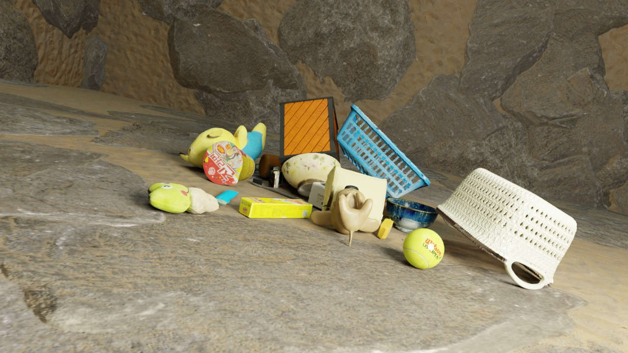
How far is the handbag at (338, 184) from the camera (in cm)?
91.4
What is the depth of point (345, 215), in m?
0.765
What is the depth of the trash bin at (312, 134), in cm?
116.5
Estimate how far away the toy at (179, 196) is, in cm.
75.5
